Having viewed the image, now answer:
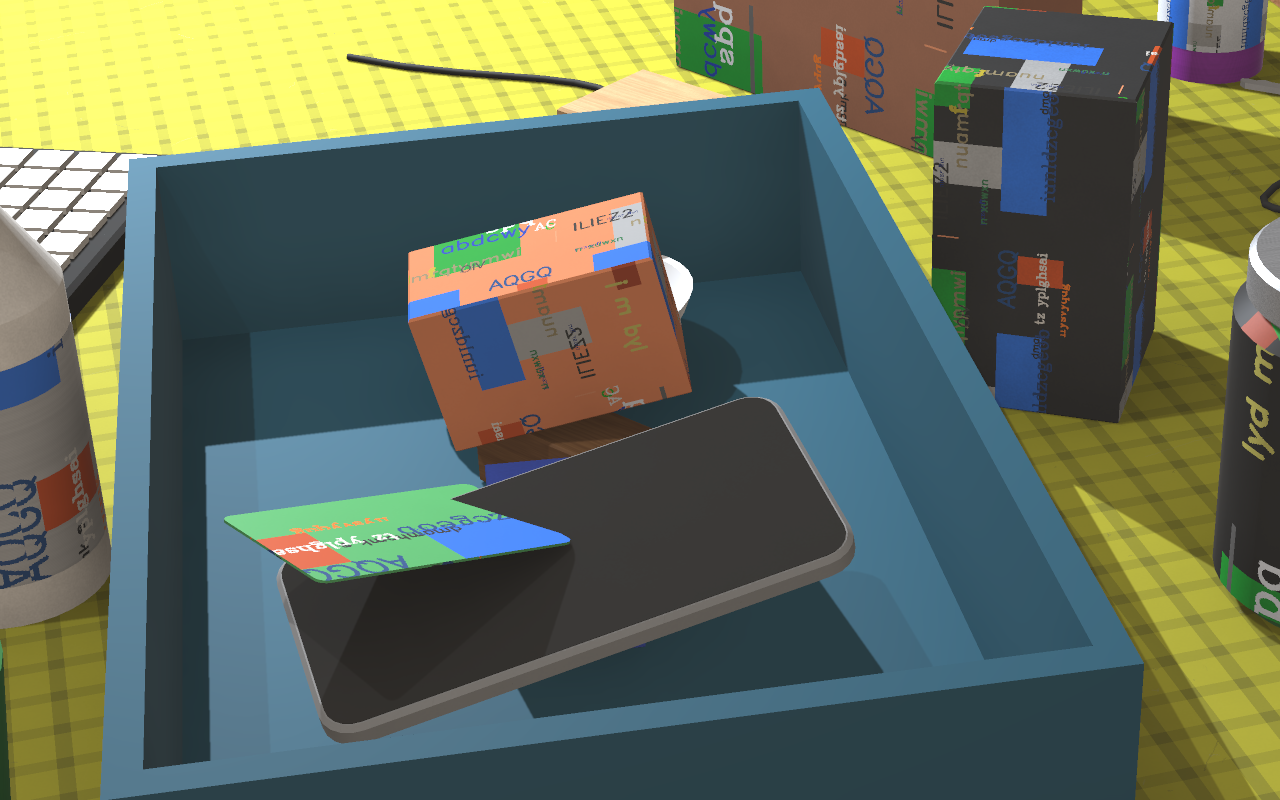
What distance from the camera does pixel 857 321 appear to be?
894 mm

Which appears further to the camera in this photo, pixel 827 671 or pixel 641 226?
pixel 641 226

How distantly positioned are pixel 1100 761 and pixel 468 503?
0.680 feet

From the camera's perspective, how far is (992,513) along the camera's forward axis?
0.734 metres

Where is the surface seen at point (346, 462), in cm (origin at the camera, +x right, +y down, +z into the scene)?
(-10.2, 2.2, 88.1)

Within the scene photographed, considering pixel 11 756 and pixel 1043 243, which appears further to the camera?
pixel 1043 243

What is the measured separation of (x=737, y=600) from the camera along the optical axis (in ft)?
2.338

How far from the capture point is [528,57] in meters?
1.202

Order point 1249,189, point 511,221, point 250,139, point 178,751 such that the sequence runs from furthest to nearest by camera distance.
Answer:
point 250,139
point 1249,189
point 511,221
point 178,751

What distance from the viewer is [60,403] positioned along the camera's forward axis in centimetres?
78.7

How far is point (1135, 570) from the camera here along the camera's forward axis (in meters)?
0.808

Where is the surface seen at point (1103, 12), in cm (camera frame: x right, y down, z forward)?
(22.3, -18.6, 121.9)

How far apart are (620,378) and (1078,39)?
202 mm

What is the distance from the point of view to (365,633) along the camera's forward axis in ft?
2.369

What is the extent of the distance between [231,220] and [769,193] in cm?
20.4

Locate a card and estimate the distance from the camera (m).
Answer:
[389,534], 0.722 m

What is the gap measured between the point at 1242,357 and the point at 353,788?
11.76 inches

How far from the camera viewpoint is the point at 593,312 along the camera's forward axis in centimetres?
80.7
